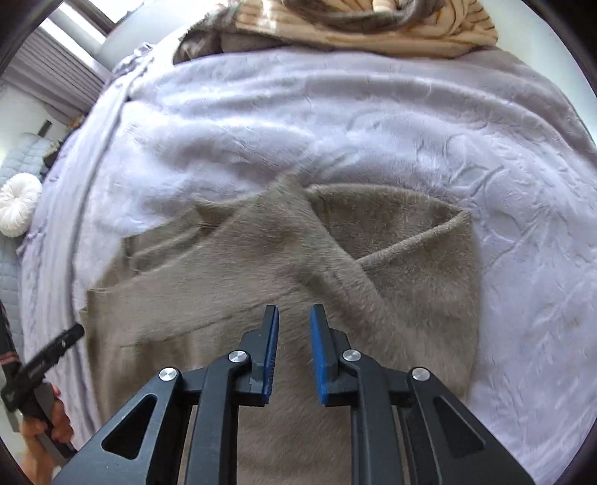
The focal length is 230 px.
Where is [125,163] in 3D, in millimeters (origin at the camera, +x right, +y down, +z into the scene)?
(-268, -145, 271)

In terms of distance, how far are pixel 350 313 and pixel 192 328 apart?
11.7 cm

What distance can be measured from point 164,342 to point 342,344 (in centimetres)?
16.0

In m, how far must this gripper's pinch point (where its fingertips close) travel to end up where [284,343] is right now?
0.020

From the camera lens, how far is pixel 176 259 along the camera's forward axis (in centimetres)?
18.1

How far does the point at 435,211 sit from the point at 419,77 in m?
0.128

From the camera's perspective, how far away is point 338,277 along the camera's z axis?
0.126 metres

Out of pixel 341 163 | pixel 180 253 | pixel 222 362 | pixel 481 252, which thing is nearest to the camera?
pixel 222 362

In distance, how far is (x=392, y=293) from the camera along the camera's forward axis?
12.2cm

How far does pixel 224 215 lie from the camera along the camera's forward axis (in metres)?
0.168

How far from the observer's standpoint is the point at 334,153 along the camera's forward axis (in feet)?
0.480

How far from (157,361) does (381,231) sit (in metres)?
0.211

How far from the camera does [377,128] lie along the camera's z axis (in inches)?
5.50

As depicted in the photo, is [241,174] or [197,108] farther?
[197,108]

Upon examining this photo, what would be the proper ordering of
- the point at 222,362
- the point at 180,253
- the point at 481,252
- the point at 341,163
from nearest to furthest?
the point at 222,362, the point at 481,252, the point at 341,163, the point at 180,253

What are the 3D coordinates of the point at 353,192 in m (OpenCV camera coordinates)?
(0.036, -0.038, 0.134)

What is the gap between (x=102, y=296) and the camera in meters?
0.216

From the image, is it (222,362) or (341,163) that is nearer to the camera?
(222,362)

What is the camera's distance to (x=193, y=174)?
0.185 meters

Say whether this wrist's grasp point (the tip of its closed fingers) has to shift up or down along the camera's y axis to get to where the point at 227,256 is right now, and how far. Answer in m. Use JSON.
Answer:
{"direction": "up", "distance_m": 0.035}

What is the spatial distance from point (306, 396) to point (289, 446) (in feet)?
0.153

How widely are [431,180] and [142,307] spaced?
0.858 feet

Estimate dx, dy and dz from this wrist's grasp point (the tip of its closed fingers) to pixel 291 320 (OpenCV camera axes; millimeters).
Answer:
(-3, 3, 6)

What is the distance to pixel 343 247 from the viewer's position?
13.5 centimetres

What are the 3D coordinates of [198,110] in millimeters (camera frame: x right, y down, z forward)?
(-111, -167, 212)

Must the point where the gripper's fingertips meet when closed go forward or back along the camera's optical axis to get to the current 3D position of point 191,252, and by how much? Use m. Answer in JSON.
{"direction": "forward", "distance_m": 0.045}

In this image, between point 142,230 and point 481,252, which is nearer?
point 481,252
